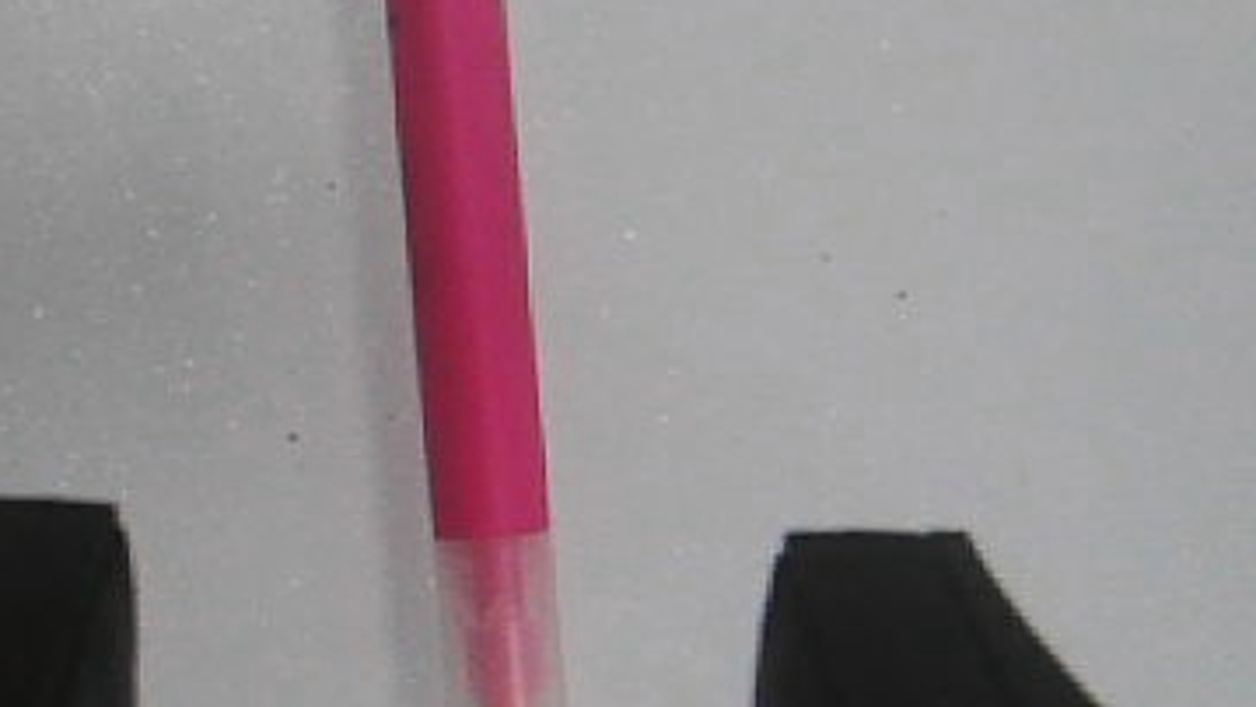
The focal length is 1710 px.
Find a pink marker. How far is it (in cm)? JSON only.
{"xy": [484, 467], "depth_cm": 21.4}
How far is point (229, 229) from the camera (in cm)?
22.6
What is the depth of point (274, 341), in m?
0.225
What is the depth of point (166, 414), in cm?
22.3
